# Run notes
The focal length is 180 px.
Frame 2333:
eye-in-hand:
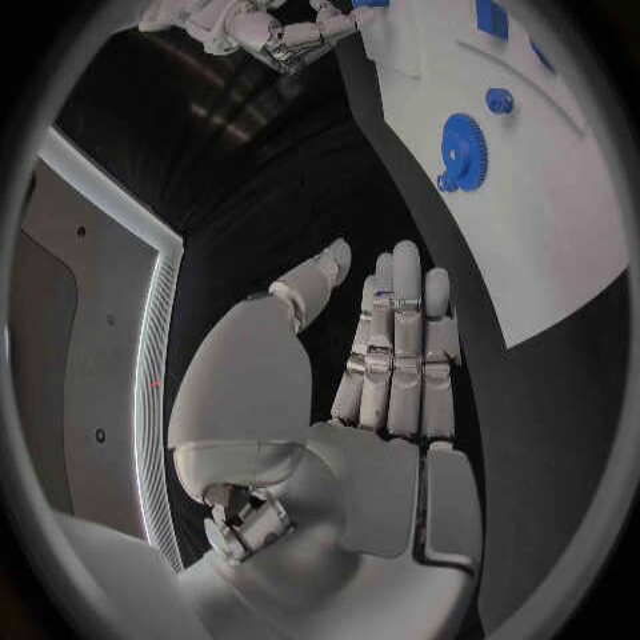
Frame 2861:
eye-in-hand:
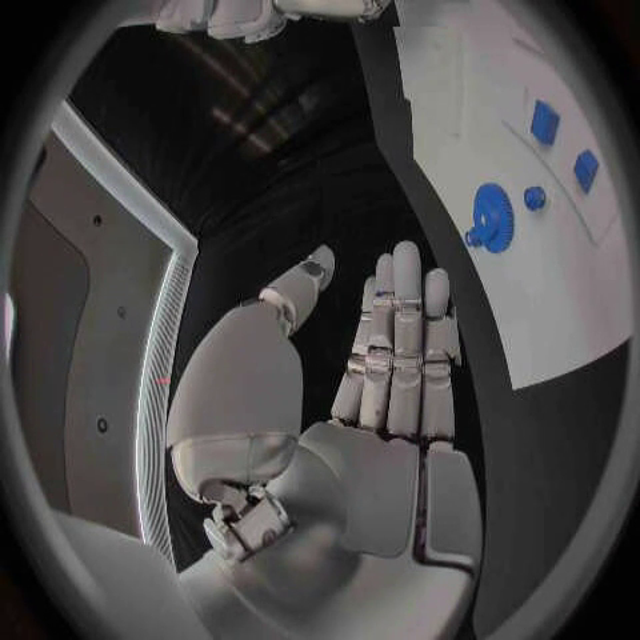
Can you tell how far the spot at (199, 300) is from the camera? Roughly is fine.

Seen from the camera, the spot at (199, 300) lies at a depth of 1211 mm.

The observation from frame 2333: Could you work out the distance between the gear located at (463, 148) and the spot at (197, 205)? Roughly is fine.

Measured point to point, the gear located at (463, 148) and the spot at (197, 205) are 1795 mm apart.

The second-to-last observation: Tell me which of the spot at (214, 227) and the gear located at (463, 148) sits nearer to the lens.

Out of the spot at (214, 227) and the gear located at (463, 148), closest to the camera is the gear located at (463, 148).

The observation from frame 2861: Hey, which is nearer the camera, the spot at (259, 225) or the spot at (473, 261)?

Looking at the spot at (259, 225) and the spot at (473, 261), the camera sits closer to the spot at (473, 261).

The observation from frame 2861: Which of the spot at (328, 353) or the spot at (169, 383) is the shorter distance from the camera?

Between the spot at (328, 353) and the spot at (169, 383), the lens is nearest to the spot at (328, 353).

